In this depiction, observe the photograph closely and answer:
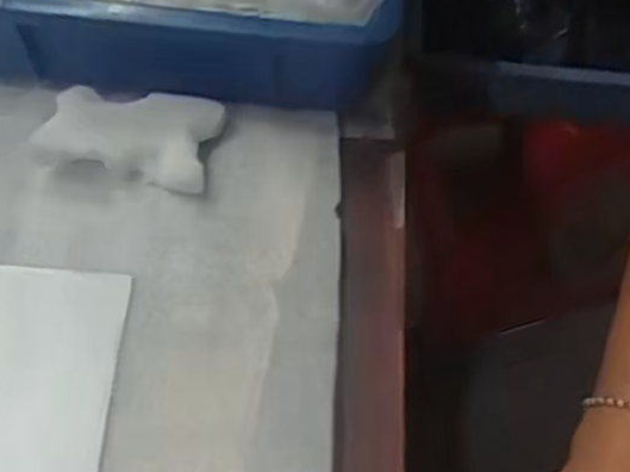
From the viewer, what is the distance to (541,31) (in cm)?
70.7

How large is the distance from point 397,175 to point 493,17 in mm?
386

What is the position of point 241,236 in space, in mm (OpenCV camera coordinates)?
(-41, 0, 414)

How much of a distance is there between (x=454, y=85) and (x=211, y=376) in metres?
0.40

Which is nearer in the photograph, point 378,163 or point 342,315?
point 342,315

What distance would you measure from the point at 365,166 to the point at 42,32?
0.653ft

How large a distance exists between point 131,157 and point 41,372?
0.13 meters

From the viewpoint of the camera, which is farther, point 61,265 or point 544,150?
point 544,150

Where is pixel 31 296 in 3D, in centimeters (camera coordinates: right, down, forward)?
(-14.9, 3.2, 39.1)

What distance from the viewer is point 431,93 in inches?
27.02

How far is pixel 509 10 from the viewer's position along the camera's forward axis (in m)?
0.75

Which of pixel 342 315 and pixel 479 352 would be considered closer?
pixel 342 315

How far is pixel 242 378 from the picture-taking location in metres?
0.38

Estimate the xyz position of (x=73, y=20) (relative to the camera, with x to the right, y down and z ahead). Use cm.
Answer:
(-13.2, -11.8, 41.0)

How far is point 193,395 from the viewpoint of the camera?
37.1cm

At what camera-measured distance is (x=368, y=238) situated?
418mm

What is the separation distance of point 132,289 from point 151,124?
0.10 meters

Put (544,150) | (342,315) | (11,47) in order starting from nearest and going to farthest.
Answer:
(342,315)
(11,47)
(544,150)

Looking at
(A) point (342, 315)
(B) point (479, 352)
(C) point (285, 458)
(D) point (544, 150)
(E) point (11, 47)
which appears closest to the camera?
(C) point (285, 458)

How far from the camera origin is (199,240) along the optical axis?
0.42 m

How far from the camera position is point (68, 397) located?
36.7 cm

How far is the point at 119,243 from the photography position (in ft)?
1.36

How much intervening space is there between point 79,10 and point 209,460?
9.68 inches
